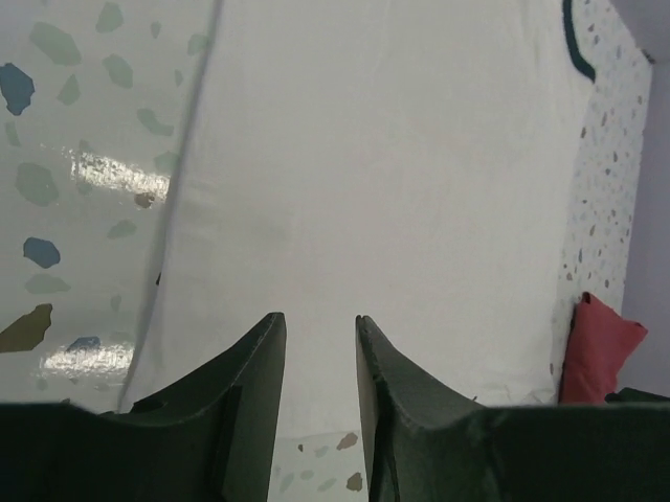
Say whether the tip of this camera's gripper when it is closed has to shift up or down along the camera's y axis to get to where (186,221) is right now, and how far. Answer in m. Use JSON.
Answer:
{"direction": "up", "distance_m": 0.043}

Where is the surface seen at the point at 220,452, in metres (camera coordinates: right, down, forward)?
(-0.019, 0.032, 0.065)

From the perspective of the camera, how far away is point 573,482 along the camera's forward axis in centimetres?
3.0

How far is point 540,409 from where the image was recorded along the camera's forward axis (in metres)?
0.034

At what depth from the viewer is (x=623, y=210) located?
0.683m

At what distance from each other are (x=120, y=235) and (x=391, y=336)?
0.717ft

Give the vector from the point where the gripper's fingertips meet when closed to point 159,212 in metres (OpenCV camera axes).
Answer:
(-0.091, -0.047, 0.072)

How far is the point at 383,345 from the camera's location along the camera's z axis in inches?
4.22

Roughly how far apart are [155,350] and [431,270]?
0.238 meters

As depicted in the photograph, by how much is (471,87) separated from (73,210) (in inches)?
13.76

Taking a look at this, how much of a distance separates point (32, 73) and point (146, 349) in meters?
0.143

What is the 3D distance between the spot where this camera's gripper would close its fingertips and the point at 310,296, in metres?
0.140

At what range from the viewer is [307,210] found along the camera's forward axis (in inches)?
11.08

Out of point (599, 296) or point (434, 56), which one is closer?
point (434, 56)

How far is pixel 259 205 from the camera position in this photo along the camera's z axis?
25.8 centimetres

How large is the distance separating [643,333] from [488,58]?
511 millimetres

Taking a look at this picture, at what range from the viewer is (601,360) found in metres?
0.567

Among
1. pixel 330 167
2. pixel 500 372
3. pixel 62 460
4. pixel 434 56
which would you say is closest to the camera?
pixel 62 460

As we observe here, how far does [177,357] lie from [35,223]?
0.323 ft

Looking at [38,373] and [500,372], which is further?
[500,372]

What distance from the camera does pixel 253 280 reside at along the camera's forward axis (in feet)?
0.849

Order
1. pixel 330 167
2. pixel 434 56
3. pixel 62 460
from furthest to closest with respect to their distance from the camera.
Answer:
pixel 434 56 > pixel 330 167 > pixel 62 460

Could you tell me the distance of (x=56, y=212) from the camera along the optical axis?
19.1 cm

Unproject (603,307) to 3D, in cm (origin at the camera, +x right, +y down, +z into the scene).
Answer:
(38.6, 7.9, 59.5)

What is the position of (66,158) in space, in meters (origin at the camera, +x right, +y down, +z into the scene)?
(-0.131, -0.046, 0.192)

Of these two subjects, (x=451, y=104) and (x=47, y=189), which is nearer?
(x=47, y=189)

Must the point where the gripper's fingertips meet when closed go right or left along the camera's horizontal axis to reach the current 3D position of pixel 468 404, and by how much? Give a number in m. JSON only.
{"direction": "right", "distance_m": 0.031}
